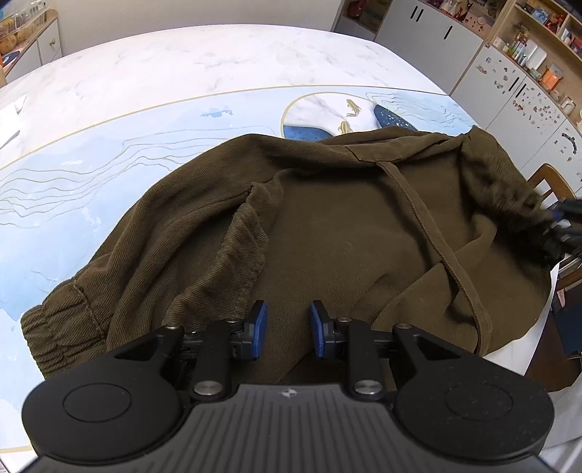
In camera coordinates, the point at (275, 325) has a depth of 14.5 cm.
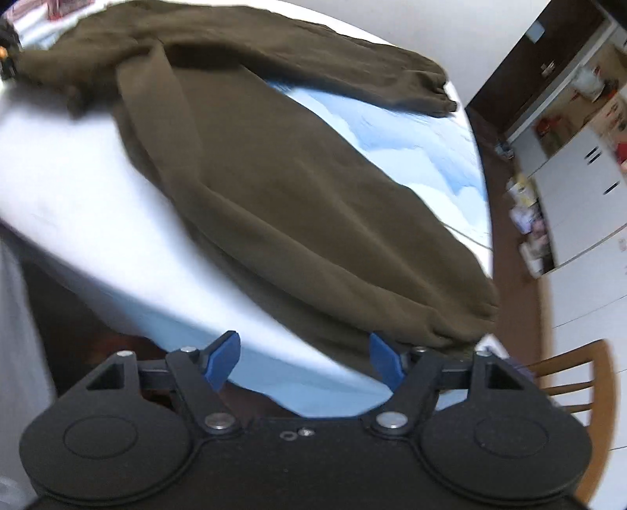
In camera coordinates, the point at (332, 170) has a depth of 24.7 cm.
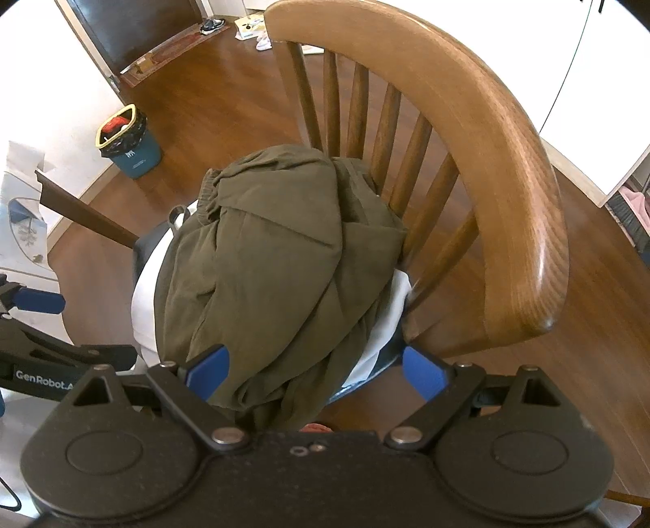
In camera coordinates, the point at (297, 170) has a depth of 32.0 cm.
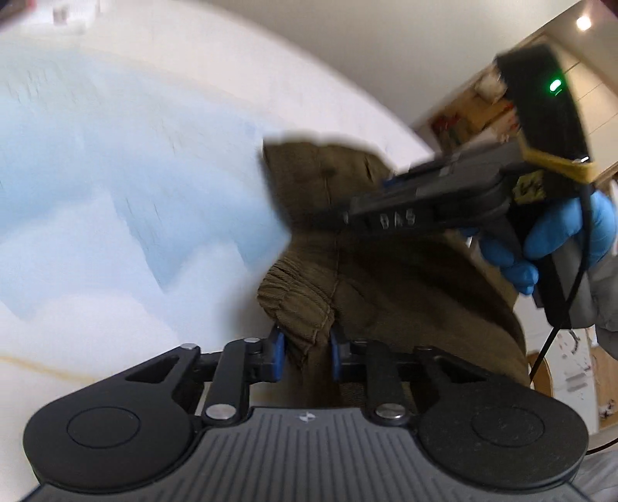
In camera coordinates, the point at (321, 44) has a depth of 95.2 cm.
